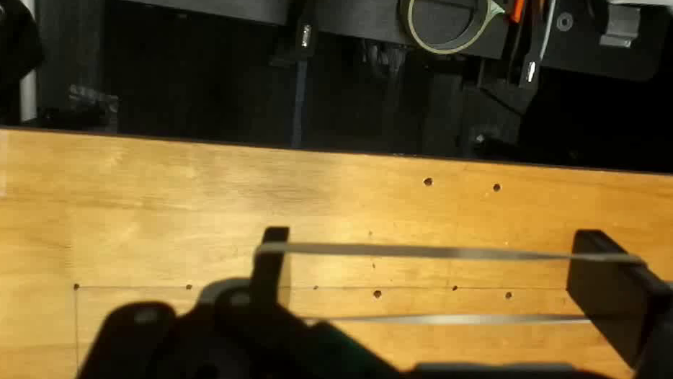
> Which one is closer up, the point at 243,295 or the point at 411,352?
The point at 243,295.
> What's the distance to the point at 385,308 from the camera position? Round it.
0.59 m.
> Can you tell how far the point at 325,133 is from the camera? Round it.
1.31 m.
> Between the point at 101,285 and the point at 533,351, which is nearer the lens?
The point at 101,285.
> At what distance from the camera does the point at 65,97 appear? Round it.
1.15 m.
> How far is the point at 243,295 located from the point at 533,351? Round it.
0.61 m.
